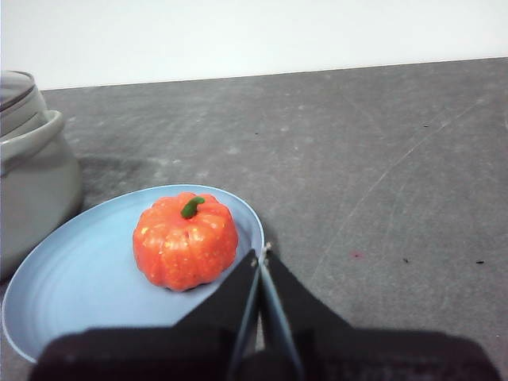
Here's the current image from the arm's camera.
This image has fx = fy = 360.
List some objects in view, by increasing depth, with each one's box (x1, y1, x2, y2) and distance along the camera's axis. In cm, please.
1. orange pumpkin: [133, 192, 238, 291]; 25.7 cm
2. gray ceramic pot: [0, 71, 83, 280]; 30.8 cm
3. light blue plate: [2, 185, 264, 362]; 31.1 cm

